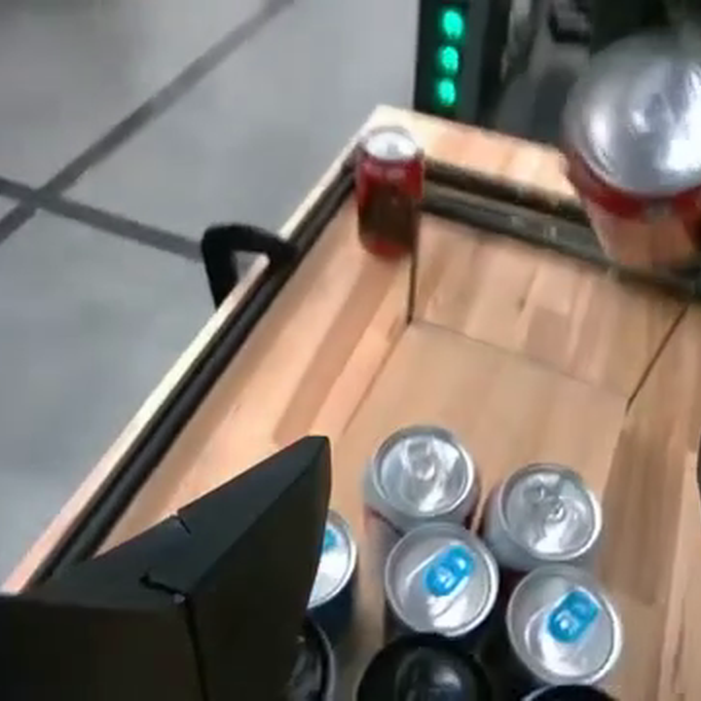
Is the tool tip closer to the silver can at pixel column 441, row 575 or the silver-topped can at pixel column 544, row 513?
That would be the silver can.
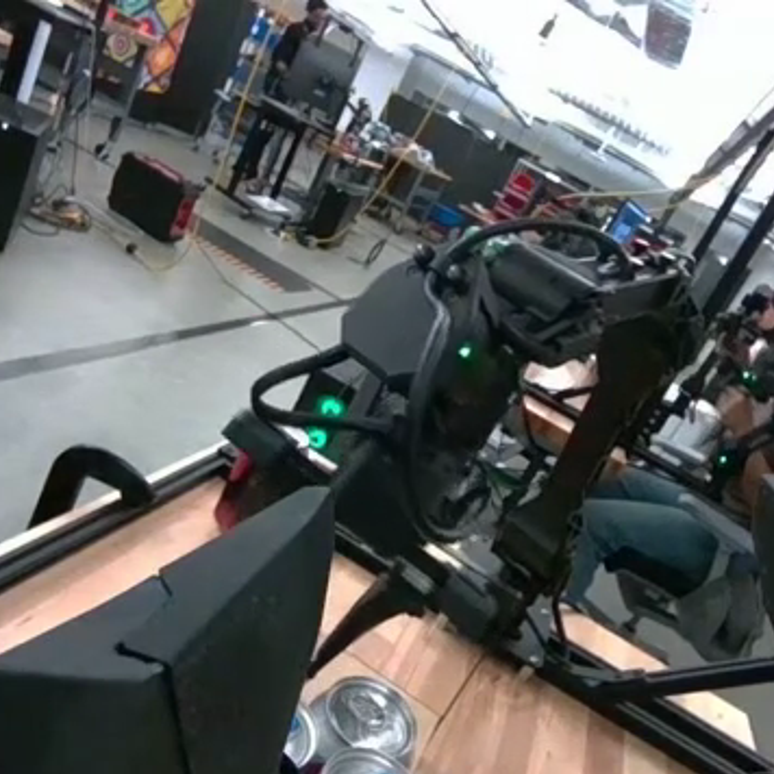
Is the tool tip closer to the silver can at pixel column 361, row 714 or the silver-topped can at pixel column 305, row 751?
That would be the silver-topped can.
